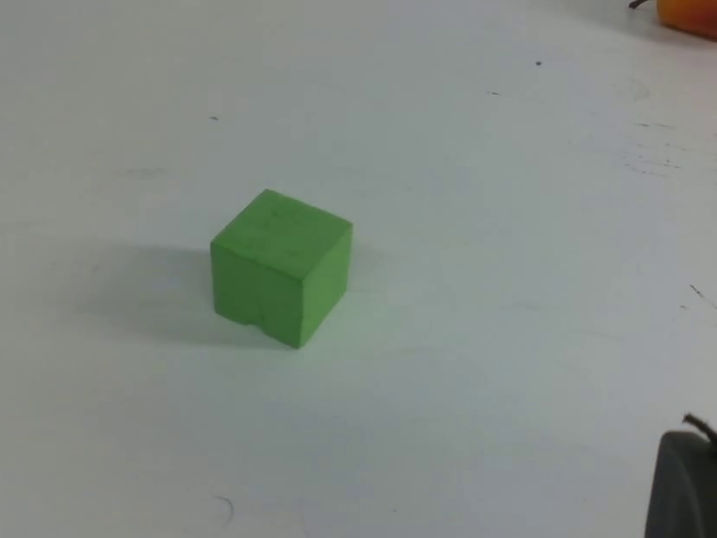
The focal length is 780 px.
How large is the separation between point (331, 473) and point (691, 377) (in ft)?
0.446

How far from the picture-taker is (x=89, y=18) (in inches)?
16.26

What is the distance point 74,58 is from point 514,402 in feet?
0.878

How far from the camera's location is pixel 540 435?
24.7 centimetres

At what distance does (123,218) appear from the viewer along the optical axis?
0.994 ft

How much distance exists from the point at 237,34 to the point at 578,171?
192mm

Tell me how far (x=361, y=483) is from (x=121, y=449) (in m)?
0.070

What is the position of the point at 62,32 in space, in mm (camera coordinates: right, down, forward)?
(-145, -116, 400)

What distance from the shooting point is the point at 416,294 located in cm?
28.9

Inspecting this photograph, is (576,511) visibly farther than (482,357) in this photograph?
No

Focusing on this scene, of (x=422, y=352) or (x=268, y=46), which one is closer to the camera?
(x=422, y=352)

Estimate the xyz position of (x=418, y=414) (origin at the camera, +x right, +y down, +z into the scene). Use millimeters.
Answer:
(19, 47, 248)

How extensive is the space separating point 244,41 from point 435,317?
0.209m

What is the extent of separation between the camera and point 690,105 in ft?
1.379

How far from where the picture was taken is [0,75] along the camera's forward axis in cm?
36.5

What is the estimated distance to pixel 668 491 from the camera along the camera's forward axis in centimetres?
10.5

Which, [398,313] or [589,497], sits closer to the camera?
[589,497]

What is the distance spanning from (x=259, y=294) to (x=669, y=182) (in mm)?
217

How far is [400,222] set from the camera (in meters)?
0.320

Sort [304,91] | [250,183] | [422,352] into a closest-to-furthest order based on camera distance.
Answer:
[422,352] < [250,183] < [304,91]

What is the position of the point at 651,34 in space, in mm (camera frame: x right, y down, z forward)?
(182, -146, 480)

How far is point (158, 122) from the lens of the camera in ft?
1.156

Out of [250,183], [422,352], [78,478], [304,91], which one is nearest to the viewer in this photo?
[78,478]
